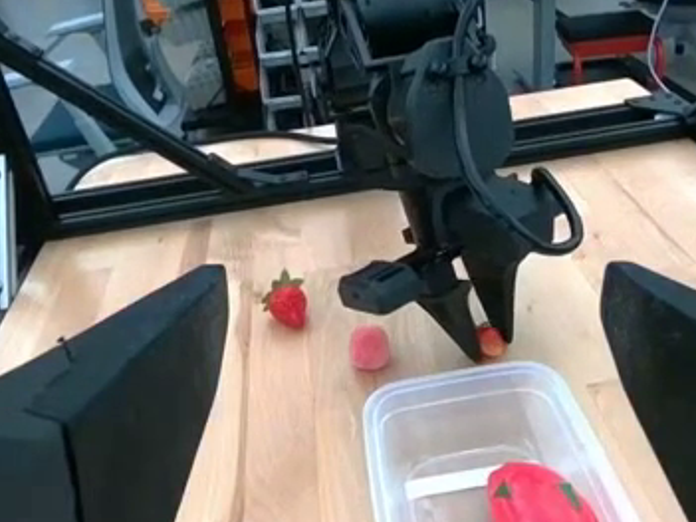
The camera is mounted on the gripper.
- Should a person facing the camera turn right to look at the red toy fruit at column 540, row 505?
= no
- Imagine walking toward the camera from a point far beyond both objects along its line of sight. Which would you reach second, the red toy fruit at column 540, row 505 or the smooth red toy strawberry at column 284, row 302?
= the red toy fruit
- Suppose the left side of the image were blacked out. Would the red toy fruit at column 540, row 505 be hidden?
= no
